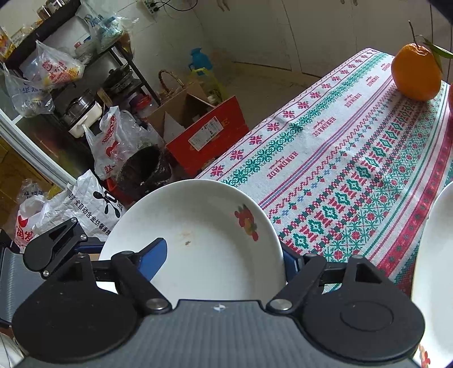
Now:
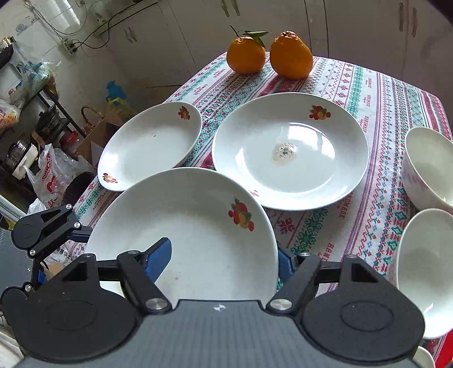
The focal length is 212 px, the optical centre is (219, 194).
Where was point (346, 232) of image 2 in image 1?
out of view
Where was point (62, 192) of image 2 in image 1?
[123, 161]
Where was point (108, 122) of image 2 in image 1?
[188, 94]
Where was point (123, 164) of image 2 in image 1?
hidden
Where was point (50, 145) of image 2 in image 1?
[116, 107]
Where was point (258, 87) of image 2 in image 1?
[434, 133]
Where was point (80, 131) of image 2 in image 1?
[154, 97]
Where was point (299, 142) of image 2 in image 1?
out of view
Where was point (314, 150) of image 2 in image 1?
out of view
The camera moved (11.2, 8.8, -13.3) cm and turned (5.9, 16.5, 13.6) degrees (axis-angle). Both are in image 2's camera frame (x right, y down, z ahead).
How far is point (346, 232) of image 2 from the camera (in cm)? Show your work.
Same point in image 1: out of view, so can't triangulate
Depth ≈ 18.0 cm
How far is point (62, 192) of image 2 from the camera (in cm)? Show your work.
Same point in image 1: (123, 161)
Lens distortion: too large to triangulate
Depth ≈ 94.6 cm
